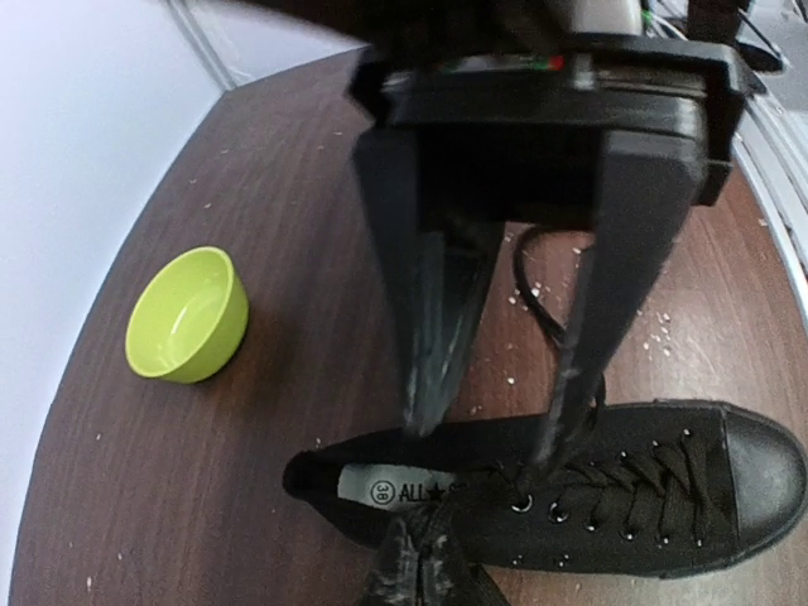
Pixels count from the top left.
Which half of the picture (left or right) would you mask so that the black shoe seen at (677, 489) disappears?
Right
Turned upside down by a half turn, would the image show the black shoe in its left half?
Yes
Sliding the green bowl seen at (186, 328) straight sideways out of the frame, which way is the shorter trip, left or right?
Left
